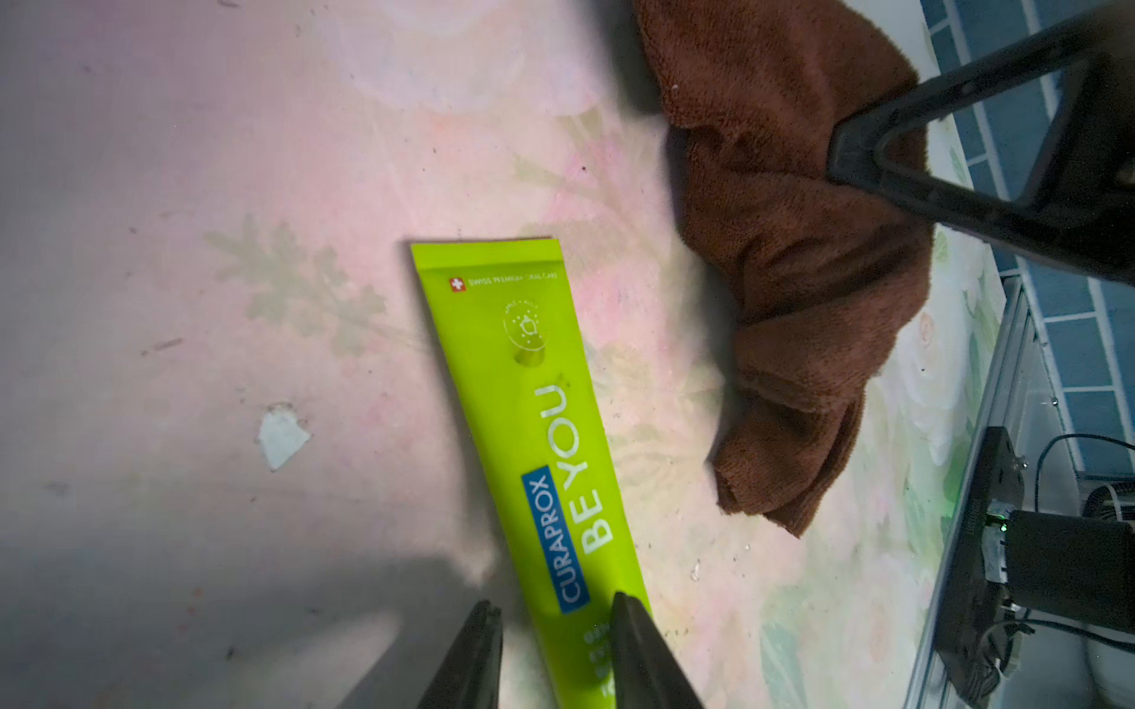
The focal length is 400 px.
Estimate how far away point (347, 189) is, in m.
0.10
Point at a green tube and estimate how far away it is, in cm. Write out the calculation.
Position in the image: (498, 293)
Endpoints: (488, 484), (607, 445)
Size in pixels = √((607 - 488)² + (484 - 445)²) = 125 px
True size ≈ 3.3 cm
Depth = focal length × true size / size in pixels = 400 × 3.3 / 125 = 10.6 cm
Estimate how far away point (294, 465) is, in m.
0.09
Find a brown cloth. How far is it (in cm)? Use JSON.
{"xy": [766, 70], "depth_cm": 12.6}
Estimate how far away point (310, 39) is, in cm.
9.3
